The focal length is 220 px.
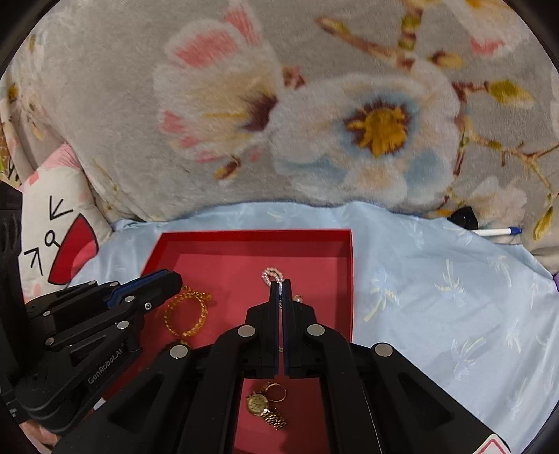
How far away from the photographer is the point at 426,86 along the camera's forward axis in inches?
4.89

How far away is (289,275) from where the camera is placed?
0.779 ft

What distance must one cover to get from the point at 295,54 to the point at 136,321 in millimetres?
227

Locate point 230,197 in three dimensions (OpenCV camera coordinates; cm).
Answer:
(-7.8, -5.7, 32.7)

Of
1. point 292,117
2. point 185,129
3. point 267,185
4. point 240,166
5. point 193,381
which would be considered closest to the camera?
point 193,381

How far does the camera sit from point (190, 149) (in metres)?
0.255

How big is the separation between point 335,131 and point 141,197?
14.52 inches

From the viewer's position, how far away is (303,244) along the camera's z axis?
0.752 feet

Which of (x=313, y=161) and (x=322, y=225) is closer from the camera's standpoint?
(x=313, y=161)

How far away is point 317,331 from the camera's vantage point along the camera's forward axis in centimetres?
7.6

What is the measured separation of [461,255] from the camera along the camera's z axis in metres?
0.194

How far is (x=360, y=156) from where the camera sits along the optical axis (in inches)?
8.44

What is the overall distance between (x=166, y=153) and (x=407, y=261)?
1.138 feet

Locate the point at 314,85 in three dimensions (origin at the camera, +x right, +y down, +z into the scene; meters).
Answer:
(0.030, -0.135, 0.161)

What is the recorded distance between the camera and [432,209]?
0.817ft

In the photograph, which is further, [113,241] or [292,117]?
[113,241]

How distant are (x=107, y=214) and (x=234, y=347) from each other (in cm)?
59.4
